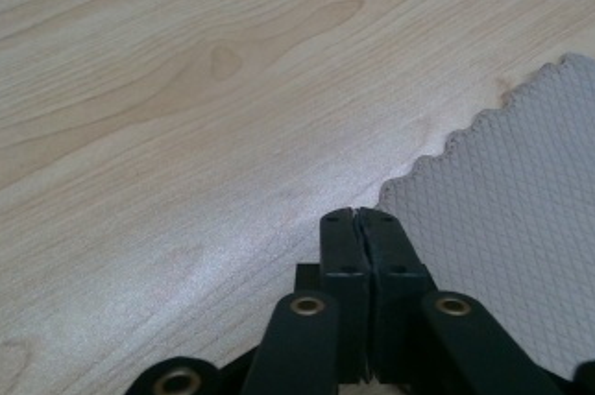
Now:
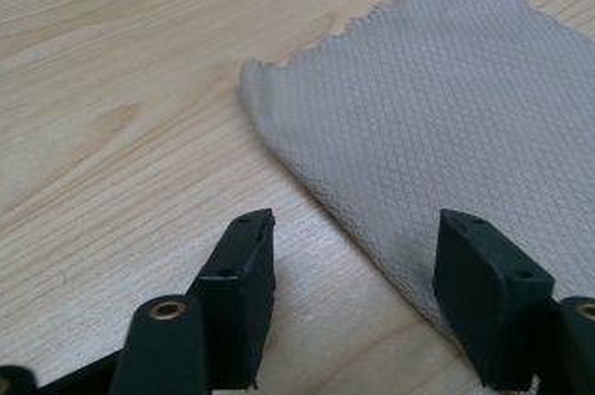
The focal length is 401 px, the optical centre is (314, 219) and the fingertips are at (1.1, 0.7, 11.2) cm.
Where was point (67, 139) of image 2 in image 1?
[117, 293]
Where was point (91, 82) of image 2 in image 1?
[143, 210]
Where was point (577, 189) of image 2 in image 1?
out of view
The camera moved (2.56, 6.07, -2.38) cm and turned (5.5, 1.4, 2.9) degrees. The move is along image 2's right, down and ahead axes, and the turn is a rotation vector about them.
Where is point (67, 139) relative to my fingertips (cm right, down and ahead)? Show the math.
In image 1: (117, 293)
Lens distortion: small
With the camera's turn undone = (117, 293) rotated by (-5.5, -1.4, -2.9) degrees = (105, 345)
Shift in y = 345 − 139 = 206 px
Pixels from centre = 345 − 219 = 126 px
Depth = (focal length × move down − pixels from centre × move ahead) / shift = (401 × 6.07 − 126 × (-2.38)) / 206 = (2434.07 − (-299.88)) / 206 = 2733.95 / 206 = 13.3 cm
Right of the camera = (x − centre x) × depth / focal length = (67 − 314) × 13.3 / 401 = -8.2 cm
Down from the camera = (y − centre y) × depth / focal length = (139 − 219) × 13.3 / 401 = -2.7 cm
Offset = (right, down, depth) − fingertips = (-8.2, -2.7, 13.3) − (1.1, 0.7, 11.2) = (-9.3, -3.4, 2.1) cm
Would closing now pinch that exact spot? no
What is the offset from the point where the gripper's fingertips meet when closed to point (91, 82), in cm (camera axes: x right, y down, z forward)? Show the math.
In image 1: (143, 210)
Lens distortion: small
With the camera's turn undone = (143, 210) rotated by (-5.5, -1.4, -2.9) degrees = (131, 258)
Shift in y = 258 − 82 = 176 px
Pixels from centre = 258 − 219 = 39 px
Depth = (focal length × move down − pixels from centre × move ahead) / shift = (401 × 6.07 − 39 × (-2.38)) / 176 = (2434.07 − (-92.82)) / 176 = 2526.89 / 176 = 14.4 cm
Right of the camera = (x − centre x) × depth / focal length = (91 − 314) × 14.4 / 401 = -8.0 cm
Down from the camera = (y − centre y) × depth / focal length = (82 − 219) × 14.4 / 401 = -4.9 cm
Offset = (right, down, depth) − fingertips = (-8.0, -4.9, 14.4) − (1.1, 0.7, 11.2) = (-9.1, -5.6, 3.2) cm
Would closing now pinch that exact spot? no
